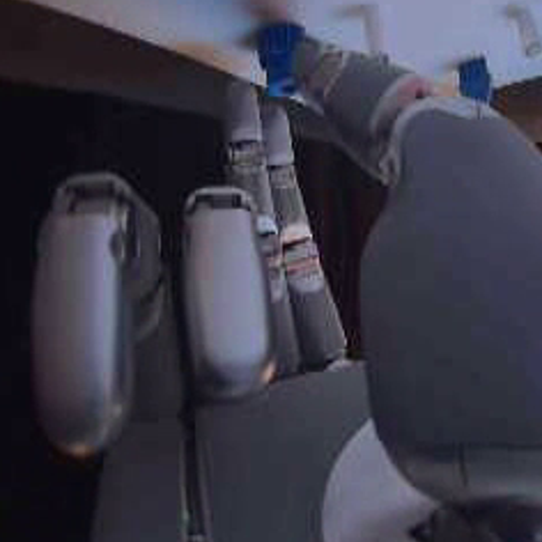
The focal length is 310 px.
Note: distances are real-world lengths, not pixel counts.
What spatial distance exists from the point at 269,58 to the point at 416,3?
2.48 inches

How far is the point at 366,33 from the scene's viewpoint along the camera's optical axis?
0.105m

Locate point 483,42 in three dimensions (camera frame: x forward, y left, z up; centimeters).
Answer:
(11.6, -11.0, 9.5)

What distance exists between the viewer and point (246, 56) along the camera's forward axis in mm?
130

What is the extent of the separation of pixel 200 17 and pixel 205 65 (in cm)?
3.6

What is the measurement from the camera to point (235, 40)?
116 mm

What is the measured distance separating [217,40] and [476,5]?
11.4cm

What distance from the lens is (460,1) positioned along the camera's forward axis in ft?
0.286

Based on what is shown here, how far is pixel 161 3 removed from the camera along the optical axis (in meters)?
0.089

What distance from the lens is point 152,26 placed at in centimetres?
10.0

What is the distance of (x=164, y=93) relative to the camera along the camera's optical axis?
0.516 feet

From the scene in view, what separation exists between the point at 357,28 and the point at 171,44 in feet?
0.266

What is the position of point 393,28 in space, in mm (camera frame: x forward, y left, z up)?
(111, -52, 86)

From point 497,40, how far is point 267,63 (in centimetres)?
12.5

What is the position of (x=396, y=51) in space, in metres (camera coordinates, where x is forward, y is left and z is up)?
(0.130, -0.061, 0.089)

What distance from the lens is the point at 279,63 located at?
110 mm

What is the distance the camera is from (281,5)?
0.096m
